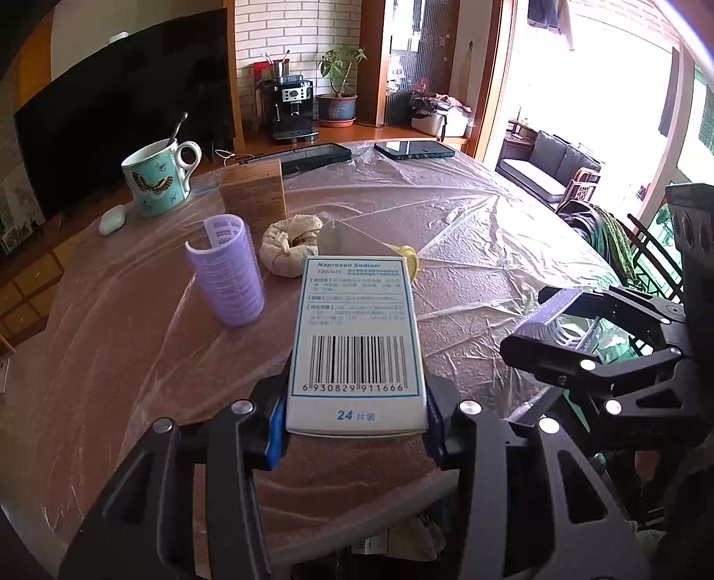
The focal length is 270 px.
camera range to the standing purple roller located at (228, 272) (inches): 5.7
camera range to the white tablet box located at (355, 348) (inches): 3.7
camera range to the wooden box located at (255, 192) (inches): 8.7
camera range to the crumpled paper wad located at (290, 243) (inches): 8.5
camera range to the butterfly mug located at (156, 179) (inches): 9.7
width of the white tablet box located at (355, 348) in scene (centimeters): 4.4
